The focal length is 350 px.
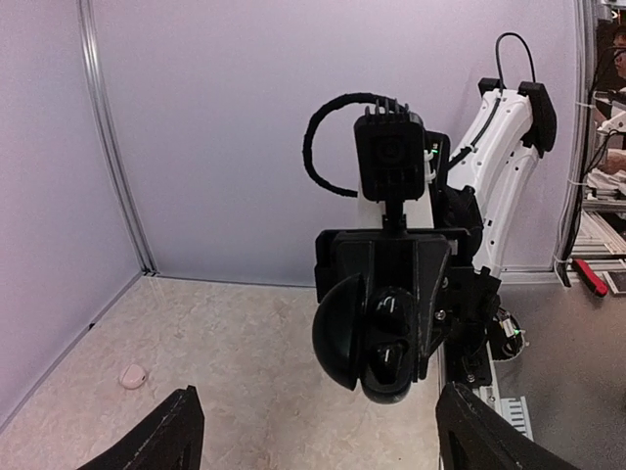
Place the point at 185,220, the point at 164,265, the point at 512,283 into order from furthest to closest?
the point at 164,265 > the point at 185,220 > the point at 512,283

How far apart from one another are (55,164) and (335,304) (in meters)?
0.747

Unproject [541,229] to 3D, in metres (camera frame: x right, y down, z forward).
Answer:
(0.473, -0.013, 0.614)

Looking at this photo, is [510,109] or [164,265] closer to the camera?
[510,109]

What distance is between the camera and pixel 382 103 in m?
0.169

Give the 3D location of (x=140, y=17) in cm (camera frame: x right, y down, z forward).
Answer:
(-37.5, -47.1, 57.6)

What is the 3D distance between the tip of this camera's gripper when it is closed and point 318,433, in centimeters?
38.0

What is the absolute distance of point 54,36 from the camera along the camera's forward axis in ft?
1.688

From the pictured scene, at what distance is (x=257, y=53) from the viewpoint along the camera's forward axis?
0.580m

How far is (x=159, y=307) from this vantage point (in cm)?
69.2

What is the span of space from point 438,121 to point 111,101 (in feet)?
2.371

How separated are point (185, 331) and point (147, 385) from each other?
143 millimetres

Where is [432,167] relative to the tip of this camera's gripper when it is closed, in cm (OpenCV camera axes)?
(9.4, -10.5, 16.9)

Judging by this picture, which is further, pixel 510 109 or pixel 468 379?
pixel 468 379

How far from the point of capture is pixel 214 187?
2.409 feet

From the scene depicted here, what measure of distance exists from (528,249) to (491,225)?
316 millimetres

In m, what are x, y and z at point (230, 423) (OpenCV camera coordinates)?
(-0.119, 0.266, 0.433)

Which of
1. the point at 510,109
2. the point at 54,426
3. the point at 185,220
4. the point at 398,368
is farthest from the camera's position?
the point at 185,220

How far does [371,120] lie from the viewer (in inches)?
6.39

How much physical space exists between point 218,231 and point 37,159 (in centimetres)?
44.8

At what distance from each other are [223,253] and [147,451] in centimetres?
77.5

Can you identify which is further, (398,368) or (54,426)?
(54,426)

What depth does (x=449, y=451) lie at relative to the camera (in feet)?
0.270

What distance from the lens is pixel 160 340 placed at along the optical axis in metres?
0.600

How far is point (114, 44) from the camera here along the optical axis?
2.017 feet

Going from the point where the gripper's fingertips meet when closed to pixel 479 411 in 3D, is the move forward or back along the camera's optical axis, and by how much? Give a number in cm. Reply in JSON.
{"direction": "back", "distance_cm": 2.3}

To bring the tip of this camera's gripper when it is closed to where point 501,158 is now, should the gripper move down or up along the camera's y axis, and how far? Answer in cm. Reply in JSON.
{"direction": "up", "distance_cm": 13.9}
